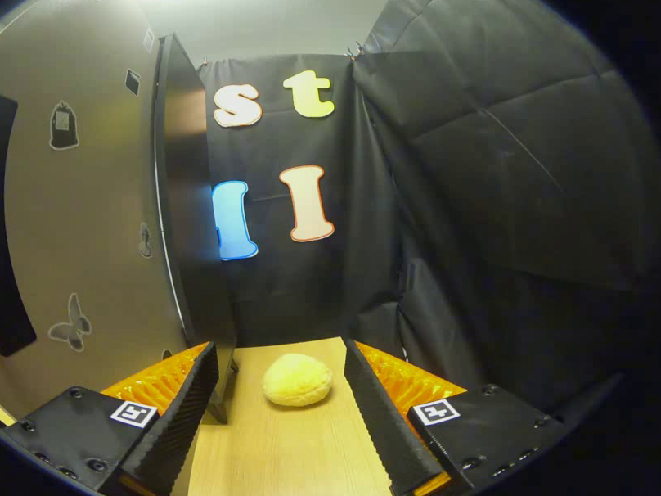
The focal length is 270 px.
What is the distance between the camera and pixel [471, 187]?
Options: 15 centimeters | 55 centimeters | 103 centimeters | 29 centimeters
55 centimeters
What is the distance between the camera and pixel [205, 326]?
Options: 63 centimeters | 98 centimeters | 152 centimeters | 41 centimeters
41 centimeters
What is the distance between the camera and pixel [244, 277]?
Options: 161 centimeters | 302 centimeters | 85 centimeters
85 centimeters
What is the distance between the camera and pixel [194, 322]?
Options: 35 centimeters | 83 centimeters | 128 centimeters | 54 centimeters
35 centimeters
